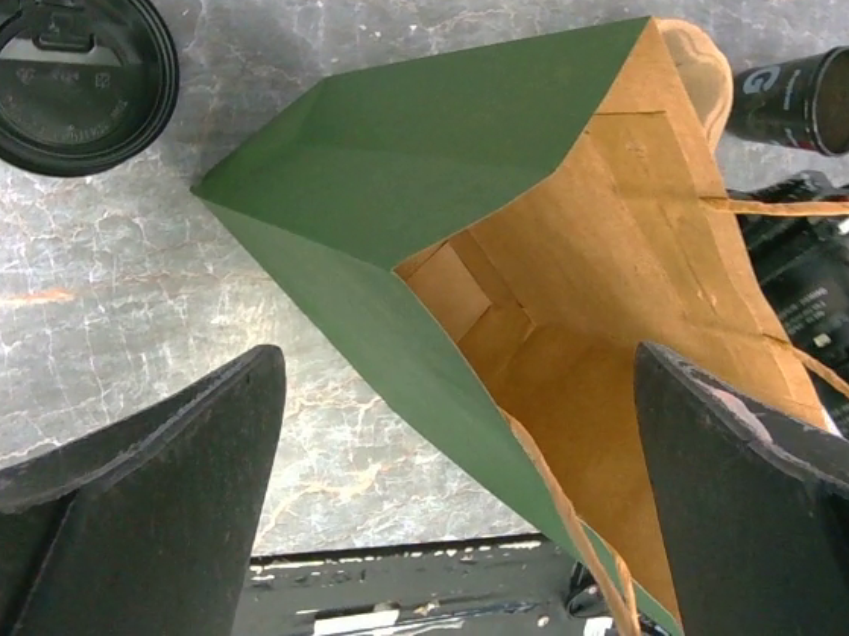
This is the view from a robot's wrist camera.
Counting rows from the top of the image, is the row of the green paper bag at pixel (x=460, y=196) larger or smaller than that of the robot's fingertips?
smaller

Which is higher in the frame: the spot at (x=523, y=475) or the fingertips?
the fingertips

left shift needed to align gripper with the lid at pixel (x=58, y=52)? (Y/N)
Y

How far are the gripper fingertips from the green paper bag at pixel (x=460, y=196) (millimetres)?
50 millimetres

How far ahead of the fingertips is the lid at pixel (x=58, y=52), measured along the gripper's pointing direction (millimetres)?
182 millimetres

